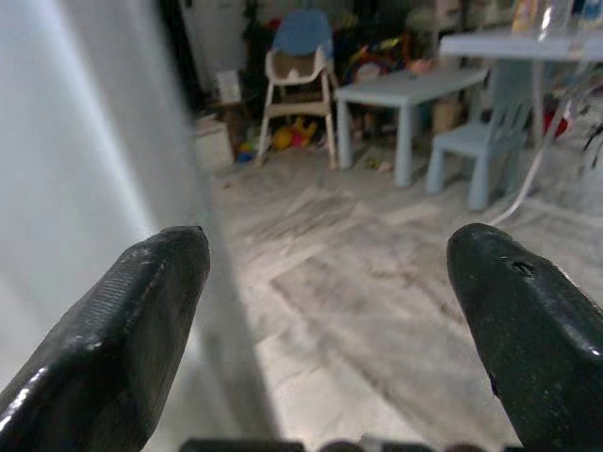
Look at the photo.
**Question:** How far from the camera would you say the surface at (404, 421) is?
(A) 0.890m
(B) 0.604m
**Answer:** (A) 0.890m

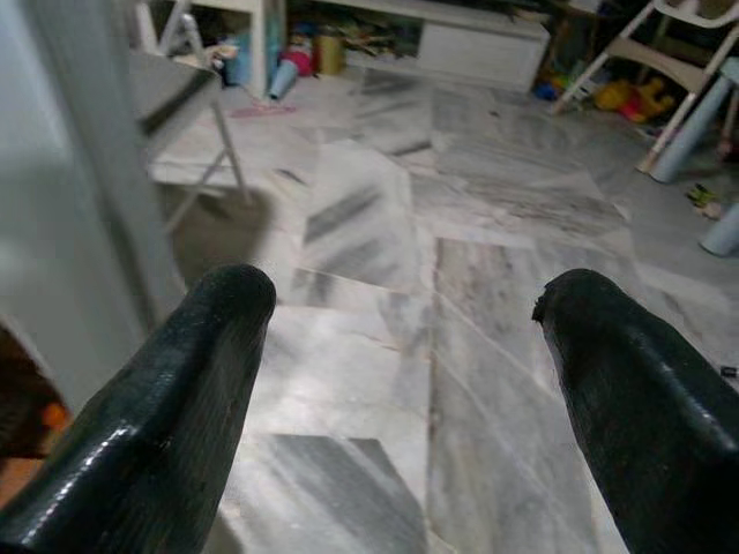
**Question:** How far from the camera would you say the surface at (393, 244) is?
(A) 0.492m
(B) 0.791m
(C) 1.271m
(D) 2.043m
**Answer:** (C) 1.271m

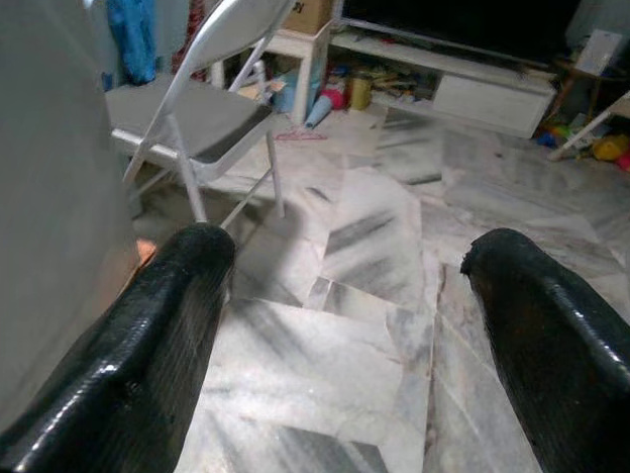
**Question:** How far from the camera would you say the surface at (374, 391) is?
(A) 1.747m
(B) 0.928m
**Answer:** (B) 0.928m

